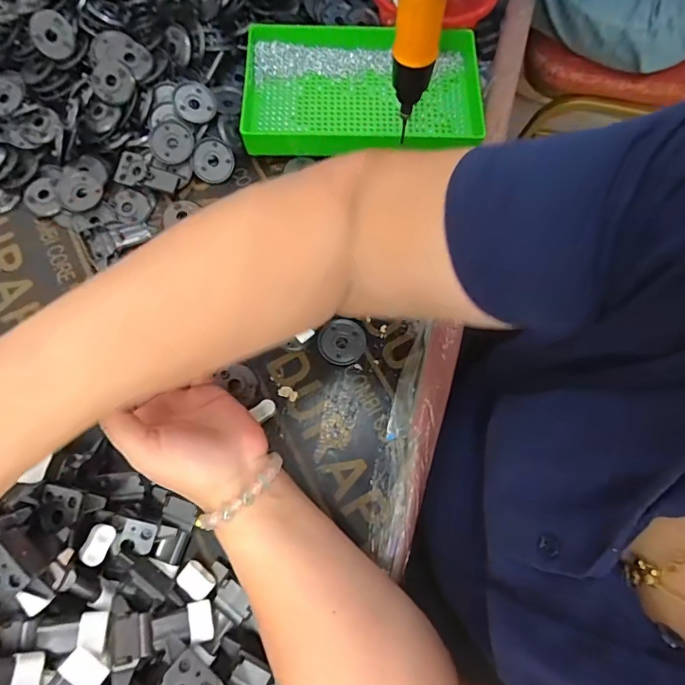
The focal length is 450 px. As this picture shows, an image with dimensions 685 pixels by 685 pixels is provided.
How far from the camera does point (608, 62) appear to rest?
858mm

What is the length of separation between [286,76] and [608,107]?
76.5 centimetres

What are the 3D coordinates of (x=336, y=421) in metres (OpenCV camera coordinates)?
(-0.005, 0.070, 0.400)

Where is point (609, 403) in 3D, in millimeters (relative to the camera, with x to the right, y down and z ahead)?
(132, 30, 222)

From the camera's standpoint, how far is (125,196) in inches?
17.84

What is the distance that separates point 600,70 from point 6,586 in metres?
1.14

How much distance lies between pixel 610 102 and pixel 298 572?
106.0 cm

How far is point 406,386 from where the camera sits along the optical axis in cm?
40.9

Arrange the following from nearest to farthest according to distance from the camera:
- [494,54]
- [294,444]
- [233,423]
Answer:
[233,423] → [294,444] → [494,54]

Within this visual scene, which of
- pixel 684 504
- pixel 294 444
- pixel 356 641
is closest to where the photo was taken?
pixel 684 504

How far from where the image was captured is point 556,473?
0.807 feet

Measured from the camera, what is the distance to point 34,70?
47.7cm

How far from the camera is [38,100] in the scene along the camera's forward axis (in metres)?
0.46

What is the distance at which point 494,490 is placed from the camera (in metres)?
0.30

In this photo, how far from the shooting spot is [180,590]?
13.05 inches

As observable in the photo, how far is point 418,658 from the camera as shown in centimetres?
29.6

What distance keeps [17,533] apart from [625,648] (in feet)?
1.07

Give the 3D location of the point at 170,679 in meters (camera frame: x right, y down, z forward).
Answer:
(-0.111, 0.217, 0.289)

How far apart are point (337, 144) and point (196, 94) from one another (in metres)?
0.15

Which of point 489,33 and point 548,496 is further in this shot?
point 489,33

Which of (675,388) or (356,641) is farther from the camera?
(356,641)

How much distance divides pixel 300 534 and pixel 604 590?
181 millimetres

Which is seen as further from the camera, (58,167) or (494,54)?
(494,54)
